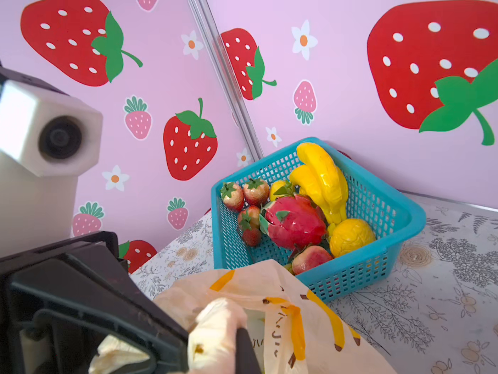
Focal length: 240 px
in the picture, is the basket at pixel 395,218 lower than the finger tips No.
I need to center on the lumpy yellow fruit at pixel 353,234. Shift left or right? Right, no doubt.
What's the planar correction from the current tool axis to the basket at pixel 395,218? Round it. The sideways and vertical offset from the gripper's axis to the basket at pixel 395,218 is 21 centimetres to the right and 6 centimetres down.
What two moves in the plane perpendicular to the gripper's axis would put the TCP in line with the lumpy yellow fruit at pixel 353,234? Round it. Go 17 centimetres to the right and 10 centimetres down.
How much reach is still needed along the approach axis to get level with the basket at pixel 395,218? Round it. 20 centimetres or so.
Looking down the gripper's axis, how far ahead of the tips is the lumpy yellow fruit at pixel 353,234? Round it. 22 centimetres in the pointing direction.
